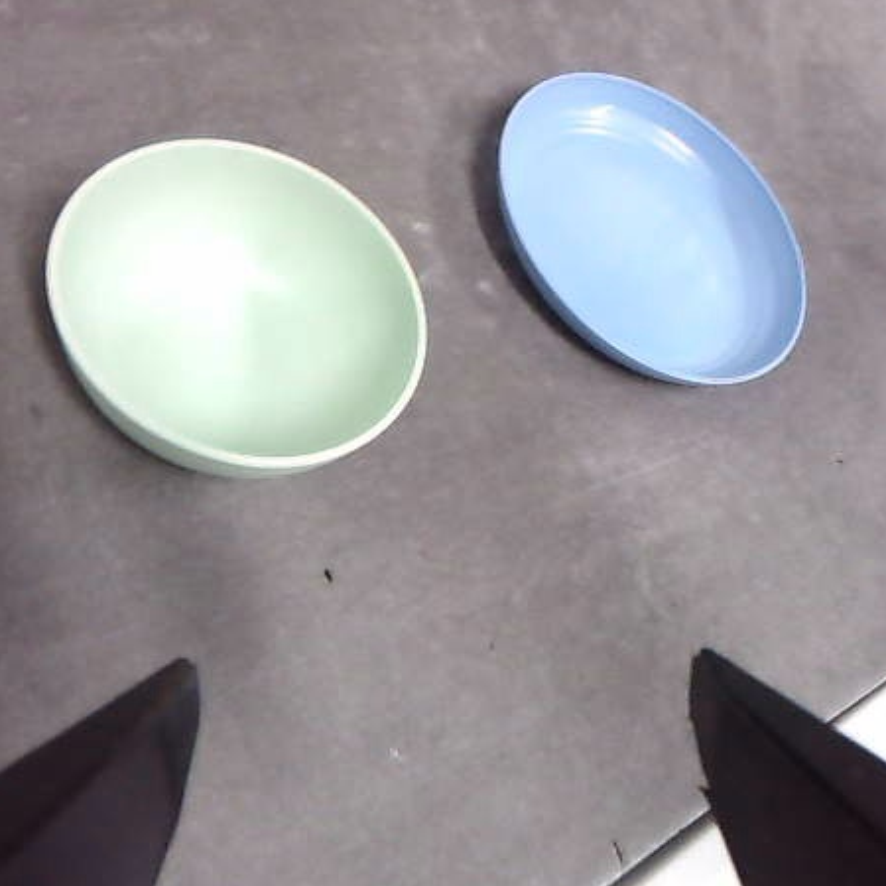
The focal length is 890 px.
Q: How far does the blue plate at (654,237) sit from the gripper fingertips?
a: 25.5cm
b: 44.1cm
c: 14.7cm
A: b: 44.1cm
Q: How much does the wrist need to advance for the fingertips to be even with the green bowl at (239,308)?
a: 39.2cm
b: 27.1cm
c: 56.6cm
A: b: 27.1cm
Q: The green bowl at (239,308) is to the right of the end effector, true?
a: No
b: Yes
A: a: No
